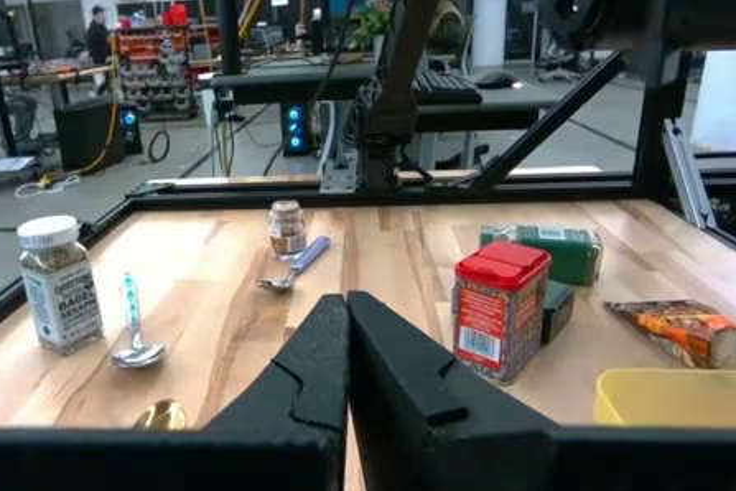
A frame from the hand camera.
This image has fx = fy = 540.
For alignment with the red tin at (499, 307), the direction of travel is right.
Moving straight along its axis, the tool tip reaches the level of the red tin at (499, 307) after 0.22 m.
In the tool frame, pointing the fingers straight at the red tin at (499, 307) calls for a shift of 0.13 m right and 0.12 m down.
